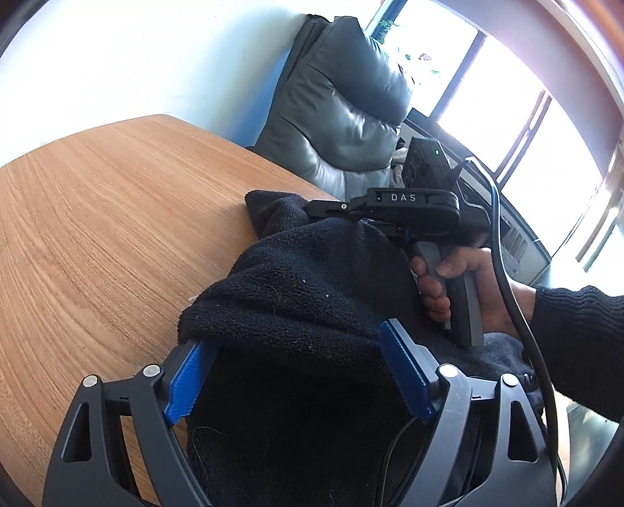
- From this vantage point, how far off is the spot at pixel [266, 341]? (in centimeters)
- 10.2 cm
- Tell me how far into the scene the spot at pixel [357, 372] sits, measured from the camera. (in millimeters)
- 109 mm
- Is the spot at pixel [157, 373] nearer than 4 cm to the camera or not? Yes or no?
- no
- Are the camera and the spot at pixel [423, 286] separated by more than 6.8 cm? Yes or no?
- yes
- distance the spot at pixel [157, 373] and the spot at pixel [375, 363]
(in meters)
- 0.100 m
